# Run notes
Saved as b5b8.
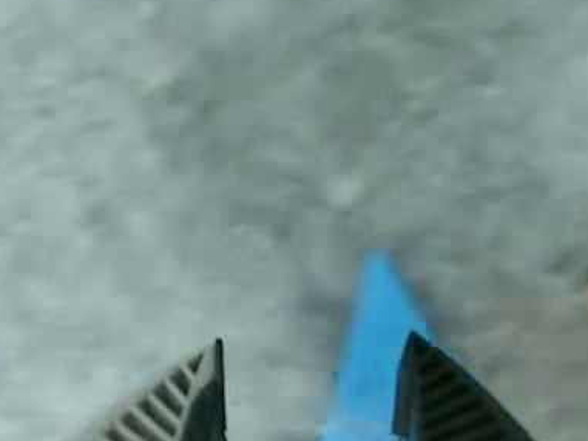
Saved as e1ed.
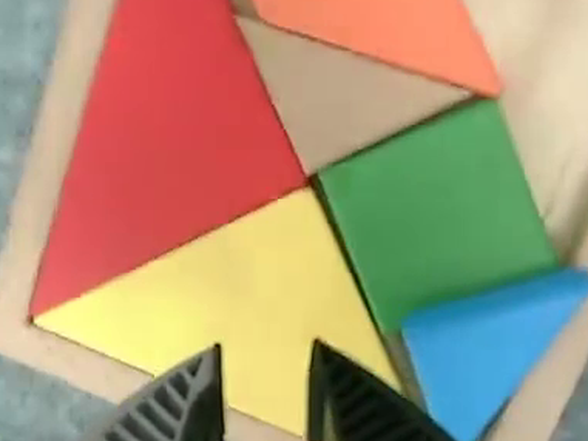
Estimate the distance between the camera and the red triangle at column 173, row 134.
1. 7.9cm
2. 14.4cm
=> 2. 14.4cm
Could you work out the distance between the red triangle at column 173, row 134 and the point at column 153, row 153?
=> 0.6cm.
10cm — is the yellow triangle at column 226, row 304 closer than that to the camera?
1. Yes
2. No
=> 2. No
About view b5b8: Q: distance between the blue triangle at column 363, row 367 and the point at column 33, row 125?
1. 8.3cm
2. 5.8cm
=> 1. 8.3cm
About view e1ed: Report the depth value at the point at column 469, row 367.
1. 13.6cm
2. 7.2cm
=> 1. 13.6cm
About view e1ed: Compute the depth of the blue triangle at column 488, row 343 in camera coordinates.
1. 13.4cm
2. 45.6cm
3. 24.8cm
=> 1. 13.4cm
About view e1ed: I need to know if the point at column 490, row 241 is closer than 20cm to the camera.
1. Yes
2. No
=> 1. Yes
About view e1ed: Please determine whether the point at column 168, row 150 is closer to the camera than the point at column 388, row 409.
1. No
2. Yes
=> 1. No
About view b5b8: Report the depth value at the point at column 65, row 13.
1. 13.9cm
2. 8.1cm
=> 1. 13.9cm
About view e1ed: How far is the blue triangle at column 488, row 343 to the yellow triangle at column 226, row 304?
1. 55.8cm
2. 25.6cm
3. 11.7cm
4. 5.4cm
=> 4. 5.4cm
